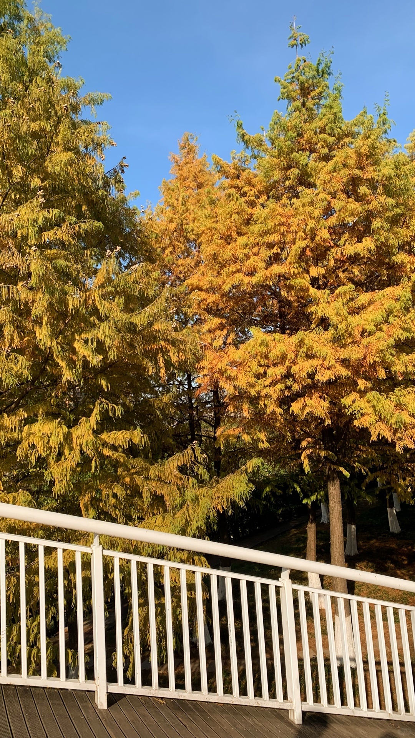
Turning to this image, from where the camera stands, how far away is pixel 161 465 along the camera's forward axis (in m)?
5.99

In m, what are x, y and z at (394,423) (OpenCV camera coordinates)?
(2.62, 0.76, 6.86)

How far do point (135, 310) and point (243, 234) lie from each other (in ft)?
9.72

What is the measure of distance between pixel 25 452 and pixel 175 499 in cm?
177

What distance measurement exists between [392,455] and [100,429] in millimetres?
5539

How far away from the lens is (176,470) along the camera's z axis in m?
5.93

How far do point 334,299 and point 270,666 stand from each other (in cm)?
644

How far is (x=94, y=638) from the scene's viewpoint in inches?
104

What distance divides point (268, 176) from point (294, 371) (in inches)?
142

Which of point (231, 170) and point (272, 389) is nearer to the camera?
point (272, 389)

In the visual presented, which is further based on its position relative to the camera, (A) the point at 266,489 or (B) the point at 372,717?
(A) the point at 266,489

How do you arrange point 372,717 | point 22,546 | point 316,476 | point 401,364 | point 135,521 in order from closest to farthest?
point 22,546 < point 372,717 < point 135,521 < point 401,364 < point 316,476

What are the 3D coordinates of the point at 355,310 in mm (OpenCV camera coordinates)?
(2277, -901, 7516)

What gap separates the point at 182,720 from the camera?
2.71m

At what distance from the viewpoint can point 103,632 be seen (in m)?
2.65

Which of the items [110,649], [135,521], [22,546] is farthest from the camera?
[110,649]

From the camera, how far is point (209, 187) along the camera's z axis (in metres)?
9.79

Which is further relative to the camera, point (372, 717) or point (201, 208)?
point (201, 208)

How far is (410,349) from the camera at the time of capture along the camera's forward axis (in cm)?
782

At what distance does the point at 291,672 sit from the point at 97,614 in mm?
1311

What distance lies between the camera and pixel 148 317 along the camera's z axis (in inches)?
224

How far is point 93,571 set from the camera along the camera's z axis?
2.65 meters

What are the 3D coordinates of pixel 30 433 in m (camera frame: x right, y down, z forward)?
(-1.85, 0.68, 5.11)
